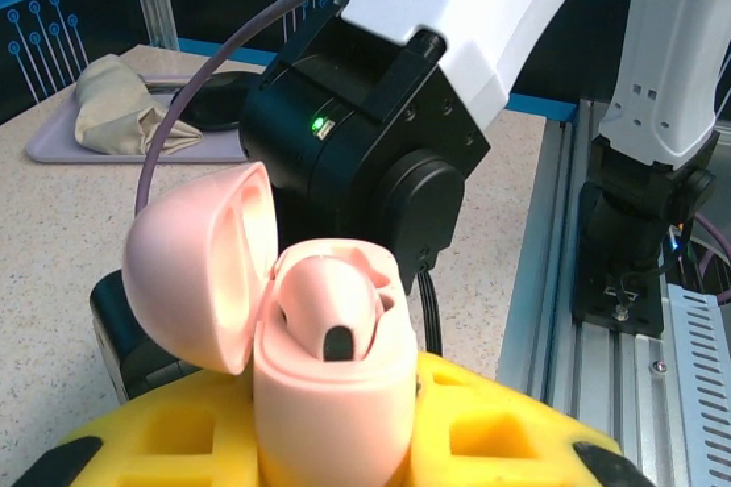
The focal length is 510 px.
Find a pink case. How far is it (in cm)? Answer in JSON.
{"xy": [212, 291], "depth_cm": 5.5}
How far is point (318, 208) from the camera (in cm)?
16.7
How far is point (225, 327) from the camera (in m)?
0.056
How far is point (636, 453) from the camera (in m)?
0.352
